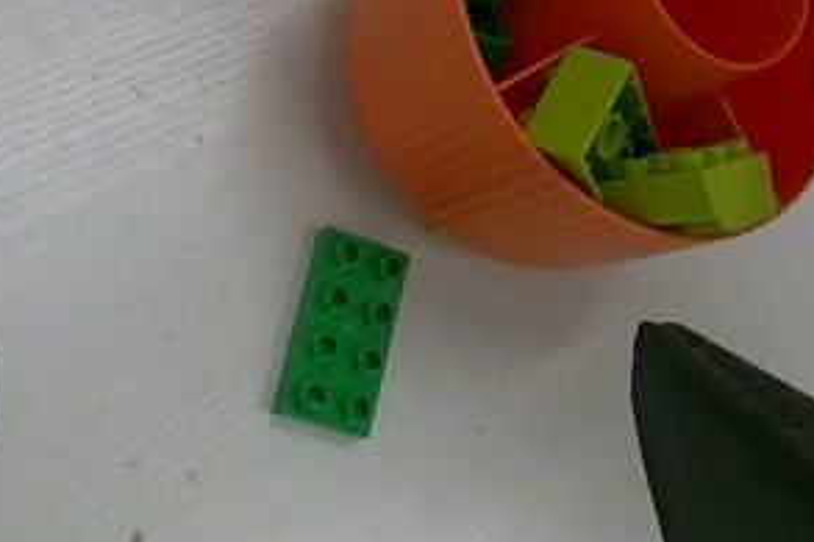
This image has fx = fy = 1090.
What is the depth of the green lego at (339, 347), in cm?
35.2
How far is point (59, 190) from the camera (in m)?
0.33
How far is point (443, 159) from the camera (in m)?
0.32
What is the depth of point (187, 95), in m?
0.35
